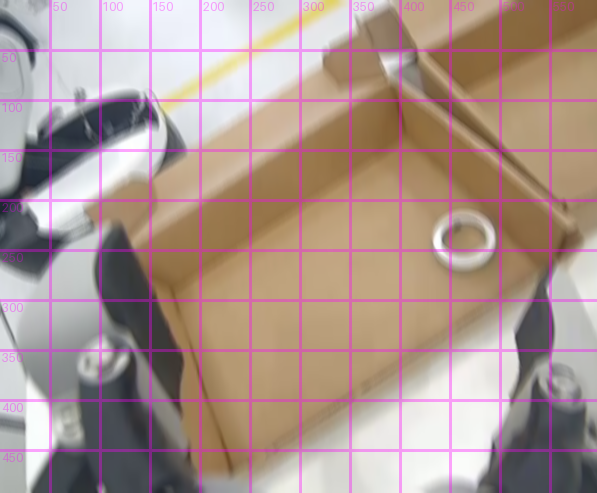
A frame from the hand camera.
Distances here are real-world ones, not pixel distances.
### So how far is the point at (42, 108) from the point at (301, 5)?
~1392 mm

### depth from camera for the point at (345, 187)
Somewhere near 413 mm.

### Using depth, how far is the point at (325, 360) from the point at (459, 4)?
Looks like 506 mm.

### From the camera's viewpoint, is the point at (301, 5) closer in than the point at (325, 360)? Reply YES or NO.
NO.

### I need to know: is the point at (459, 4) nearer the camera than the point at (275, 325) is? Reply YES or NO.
NO.

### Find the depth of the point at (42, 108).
2120 mm from the camera.

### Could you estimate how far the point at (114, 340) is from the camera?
About 83 mm from the camera.

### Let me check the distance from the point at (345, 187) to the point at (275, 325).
Straight line: 153 mm.

